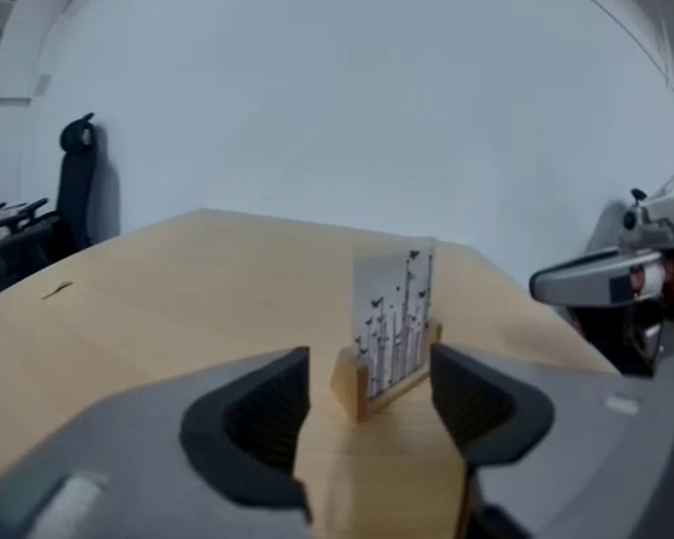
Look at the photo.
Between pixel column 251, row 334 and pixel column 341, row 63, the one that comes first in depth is pixel column 251, row 334.
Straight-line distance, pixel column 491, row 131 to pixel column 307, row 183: 61.8 cm.
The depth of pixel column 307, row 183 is 63.5 cm.
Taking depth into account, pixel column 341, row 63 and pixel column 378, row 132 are 24.7 cm apart.
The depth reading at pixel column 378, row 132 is 54.3 cm.
